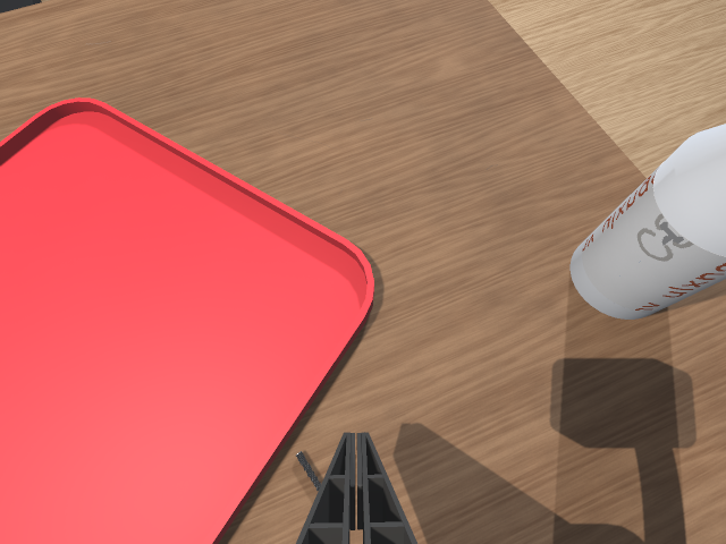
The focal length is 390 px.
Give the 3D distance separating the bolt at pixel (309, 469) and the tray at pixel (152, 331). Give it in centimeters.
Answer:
about 11.7 cm
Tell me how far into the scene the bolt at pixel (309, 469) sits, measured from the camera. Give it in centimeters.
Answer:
about 19.0 cm
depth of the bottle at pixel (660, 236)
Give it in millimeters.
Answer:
about 163 mm
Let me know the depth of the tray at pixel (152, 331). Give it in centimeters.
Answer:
about 22.3 cm
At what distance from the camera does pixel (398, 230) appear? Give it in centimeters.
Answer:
about 24.8 cm
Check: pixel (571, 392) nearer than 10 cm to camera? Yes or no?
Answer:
no
